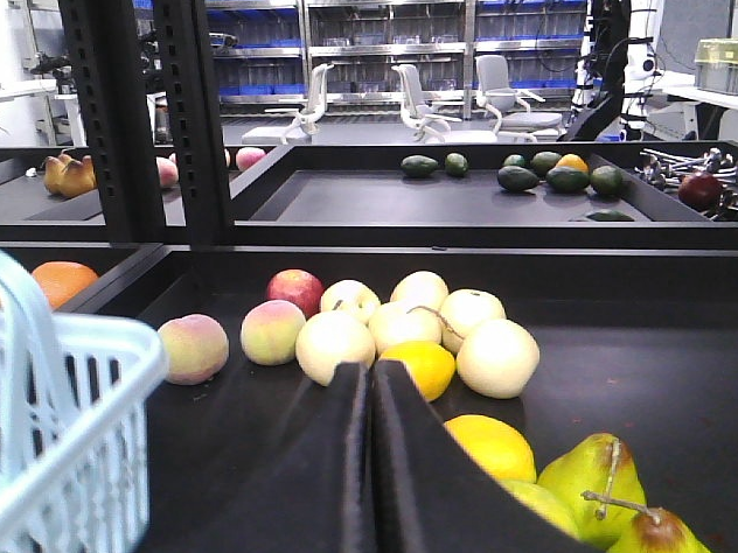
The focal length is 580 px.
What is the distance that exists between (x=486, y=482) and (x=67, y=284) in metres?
0.782

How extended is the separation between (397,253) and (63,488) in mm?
586

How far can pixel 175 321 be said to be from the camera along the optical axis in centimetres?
64.6

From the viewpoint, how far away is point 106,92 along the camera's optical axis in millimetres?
822

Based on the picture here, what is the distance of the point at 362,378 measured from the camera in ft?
0.350

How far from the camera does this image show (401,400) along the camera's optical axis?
98 mm

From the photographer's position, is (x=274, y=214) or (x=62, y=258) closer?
(x=62, y=258)

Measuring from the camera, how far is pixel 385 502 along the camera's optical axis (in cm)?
8.8

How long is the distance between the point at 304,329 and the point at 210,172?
35.2 cm

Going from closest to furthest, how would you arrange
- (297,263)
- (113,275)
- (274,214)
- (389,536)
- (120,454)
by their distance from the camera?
(389,536) < (120,454) < (113,275) < (297,263) < (274,214)

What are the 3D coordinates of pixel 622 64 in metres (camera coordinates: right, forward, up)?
(0.979, 2.228, 0.820)

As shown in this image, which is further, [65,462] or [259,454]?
[259,454]

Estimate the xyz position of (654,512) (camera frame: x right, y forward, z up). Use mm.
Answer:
(168, 349, -140)

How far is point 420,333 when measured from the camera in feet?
2.091

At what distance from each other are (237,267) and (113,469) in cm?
54.2

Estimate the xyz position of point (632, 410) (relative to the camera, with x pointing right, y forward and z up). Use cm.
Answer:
(26.3, 58.7, -13.4)

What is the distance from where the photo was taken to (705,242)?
2.890 feet

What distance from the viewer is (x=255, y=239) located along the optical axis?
37.24 inches

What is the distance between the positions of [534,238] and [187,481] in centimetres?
61.8

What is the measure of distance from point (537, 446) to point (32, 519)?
0.413 m

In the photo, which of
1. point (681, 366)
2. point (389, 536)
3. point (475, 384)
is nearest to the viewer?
point (389, 536)

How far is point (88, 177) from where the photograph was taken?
4.603ft

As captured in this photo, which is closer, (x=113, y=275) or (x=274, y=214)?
(x=113, y=275)
